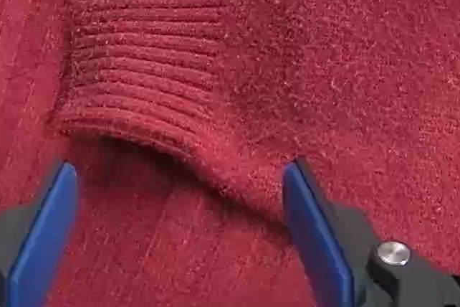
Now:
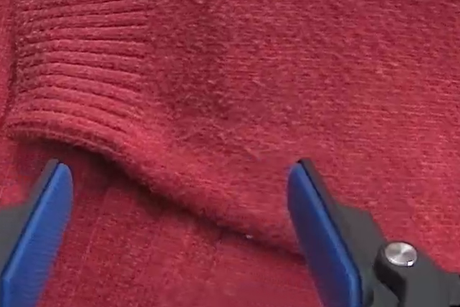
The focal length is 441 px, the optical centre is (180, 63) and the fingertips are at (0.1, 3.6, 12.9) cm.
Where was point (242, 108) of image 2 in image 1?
[318, 112]
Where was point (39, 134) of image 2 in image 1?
[102, 132]
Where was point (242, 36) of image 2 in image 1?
[319, 39]
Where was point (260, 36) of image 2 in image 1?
[337, 40]
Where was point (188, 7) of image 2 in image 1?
[263, 6]
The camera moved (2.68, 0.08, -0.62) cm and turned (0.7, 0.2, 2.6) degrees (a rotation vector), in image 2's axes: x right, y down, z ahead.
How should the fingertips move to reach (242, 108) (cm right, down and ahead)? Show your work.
Match in image 1: (318, 112)
Lens distortion: small
Without the rotation = (318, 112) rotated by (-0.7, -0.2, -2.6) degrees = (319, 111)
Disparity in x = 319 − 242 = 77 px
Pixels from centre = 319 − 180 = 139 px
Depth = (focal length × move right − pixels from centre × move ahead) / disparity = (441 × 2.68 − 139 × (-0.62)) / 77 = (1181.88 − (-86.18)) / 77 = 1268.06 / 77 = 16.5 cm
Right of the camera = (x − centre x) × depth / focal length = (242 − 180) × 16.5 / 441 = 2.3 cm
Down from the camera = (y − centre y) × depth / focal length = (108 − 63) × 16.5 / 441 = 1.7 cm
Offset = (right, down, depth) − fingertips = (2.3, 1.7, 16.5) − (0.1, 3.6, 12.9) = (2.2, -1.9, 3.6) cm
Is that point where the fingertips would close? no
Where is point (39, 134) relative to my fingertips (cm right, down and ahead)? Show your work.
Match in image 1: (102, 132)
Lens distortion: small
Without the rotation = (102, 132) rotated by (-0.7, -0.2, -2.6) degrees = (104, 141)
Disparity in x = 104 − 39 = 65 px
Pixels from centre = 104 − 180 = -76 px
Depth = (focal length × move right − pixels from centre × move ahead) / disparity = (441 × 2.68 − (-76) × (-0.62)) / 65 = (1181.88 − 47.12) / 65 = 1134.76 / 65 = 17.5 cm
Right of the camera ≈ -5.8 cm
Down from the camera ≈ 2.9 cm
Offset = (right, down, depth) − fingertips = (-5.8, 2.9, 17.5) − (0.1, 3.6, 12.9) = (-5.9, -0.7, 4.6) cm
Is that point where the fingertips would close? no
